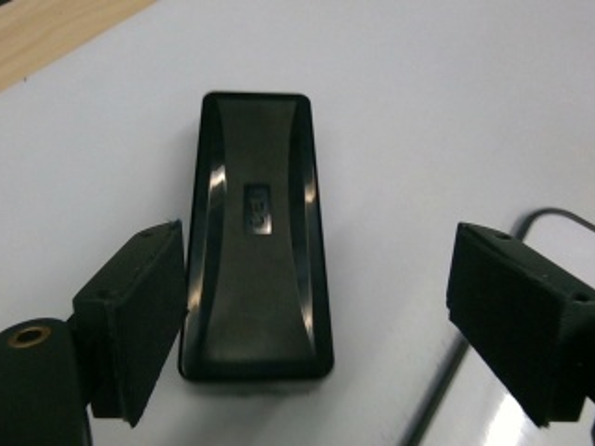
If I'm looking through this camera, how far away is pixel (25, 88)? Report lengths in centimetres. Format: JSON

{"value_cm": 21.1}

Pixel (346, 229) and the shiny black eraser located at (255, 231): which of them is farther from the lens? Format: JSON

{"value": "pixel (346, 229)"}

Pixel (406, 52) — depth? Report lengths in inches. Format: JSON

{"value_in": 10.0}

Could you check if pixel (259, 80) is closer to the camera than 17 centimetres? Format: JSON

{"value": false}

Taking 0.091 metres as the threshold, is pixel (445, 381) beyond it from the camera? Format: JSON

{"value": true}

